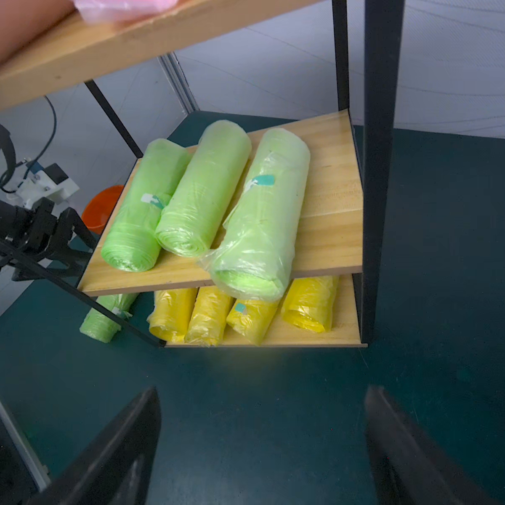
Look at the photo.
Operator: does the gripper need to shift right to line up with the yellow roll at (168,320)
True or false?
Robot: False
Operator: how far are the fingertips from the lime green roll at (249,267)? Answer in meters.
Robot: 0.108 m
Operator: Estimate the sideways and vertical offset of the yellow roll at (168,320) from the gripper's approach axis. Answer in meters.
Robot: Left by 0.118 m; down by 0.168 m
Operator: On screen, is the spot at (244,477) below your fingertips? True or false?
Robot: True
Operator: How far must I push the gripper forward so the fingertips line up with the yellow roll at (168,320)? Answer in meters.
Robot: 0.243 m
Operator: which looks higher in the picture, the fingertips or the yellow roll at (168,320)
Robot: The yellow roll at (168,320)
